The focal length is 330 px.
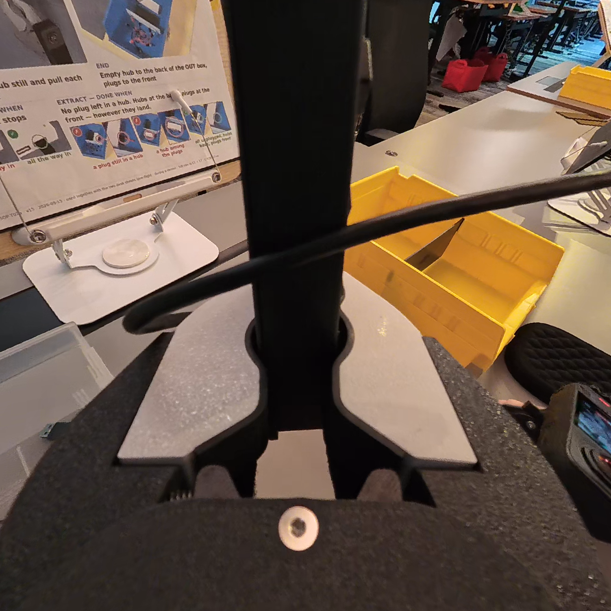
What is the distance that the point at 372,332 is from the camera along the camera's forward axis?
0.096 m

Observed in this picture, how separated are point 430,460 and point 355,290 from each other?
0.203 ft

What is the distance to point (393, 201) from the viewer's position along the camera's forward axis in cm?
58.3

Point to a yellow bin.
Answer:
(461,288)

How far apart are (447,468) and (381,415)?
0.61 inches

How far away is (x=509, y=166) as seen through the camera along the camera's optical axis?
0.939 m

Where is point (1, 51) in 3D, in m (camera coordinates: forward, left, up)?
(0.246, 0.235, 0.197)

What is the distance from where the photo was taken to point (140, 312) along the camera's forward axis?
2.74 inches

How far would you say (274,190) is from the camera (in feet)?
0.206

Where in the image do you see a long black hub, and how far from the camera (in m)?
[292,119], 0.056 m

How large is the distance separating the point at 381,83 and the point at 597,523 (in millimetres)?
1458

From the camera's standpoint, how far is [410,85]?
1.381m

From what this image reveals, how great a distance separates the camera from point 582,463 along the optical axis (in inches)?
6.44

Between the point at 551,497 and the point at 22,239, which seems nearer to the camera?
the point at 551,497

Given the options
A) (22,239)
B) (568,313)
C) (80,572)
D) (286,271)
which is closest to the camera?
(80,572)

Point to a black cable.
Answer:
(461, 199)

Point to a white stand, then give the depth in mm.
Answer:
(180, 243), 506 mm

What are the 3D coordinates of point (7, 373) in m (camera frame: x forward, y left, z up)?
(0.261, 0.238, -0.054)

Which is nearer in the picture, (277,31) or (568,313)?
(277,31)

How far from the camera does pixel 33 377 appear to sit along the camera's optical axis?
0.923ft

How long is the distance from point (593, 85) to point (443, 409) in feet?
6.930
